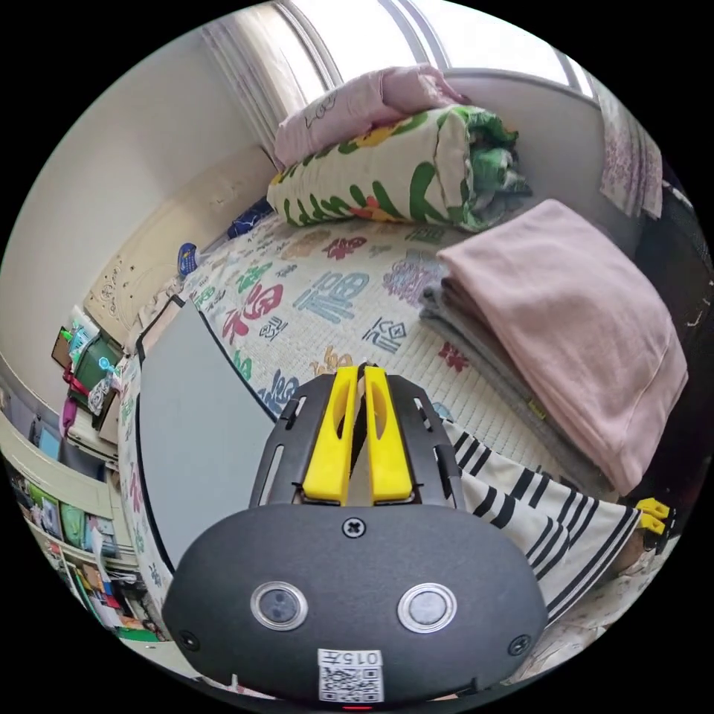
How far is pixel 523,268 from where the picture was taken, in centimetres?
26.5 centimetres.
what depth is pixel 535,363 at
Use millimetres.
241 millimetres.
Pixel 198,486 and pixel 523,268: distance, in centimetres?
83.6 centimetres.
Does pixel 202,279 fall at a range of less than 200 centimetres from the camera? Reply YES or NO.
YES.
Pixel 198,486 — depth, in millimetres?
377 millimetres.
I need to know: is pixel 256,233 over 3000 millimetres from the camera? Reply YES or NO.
NO.
